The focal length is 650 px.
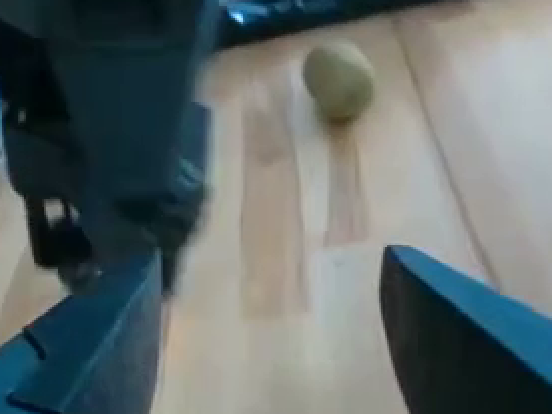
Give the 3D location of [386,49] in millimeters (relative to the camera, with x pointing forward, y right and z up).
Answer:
(572, 94, 137)

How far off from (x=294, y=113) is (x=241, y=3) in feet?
0.589

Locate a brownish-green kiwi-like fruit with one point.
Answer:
[342, 79]

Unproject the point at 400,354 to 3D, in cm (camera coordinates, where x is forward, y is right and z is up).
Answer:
(10.4, 1.9, -2.3)

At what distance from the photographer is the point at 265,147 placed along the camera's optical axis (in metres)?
0.508

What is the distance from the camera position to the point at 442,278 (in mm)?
96

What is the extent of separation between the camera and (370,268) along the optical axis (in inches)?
15.68

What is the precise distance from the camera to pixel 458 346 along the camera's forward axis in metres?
0.086

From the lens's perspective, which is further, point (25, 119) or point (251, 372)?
point (251, 372)

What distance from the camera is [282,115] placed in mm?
533

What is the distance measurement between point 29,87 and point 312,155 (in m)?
0.320

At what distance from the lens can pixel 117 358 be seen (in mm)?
75

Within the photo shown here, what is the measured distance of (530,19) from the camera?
21.91 inches

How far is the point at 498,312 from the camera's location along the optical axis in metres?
0.085

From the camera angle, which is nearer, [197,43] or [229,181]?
[197,43]

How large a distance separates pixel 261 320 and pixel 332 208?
0.319 feet

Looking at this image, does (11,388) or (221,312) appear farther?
(221,312)

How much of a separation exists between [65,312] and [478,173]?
1.283 ft
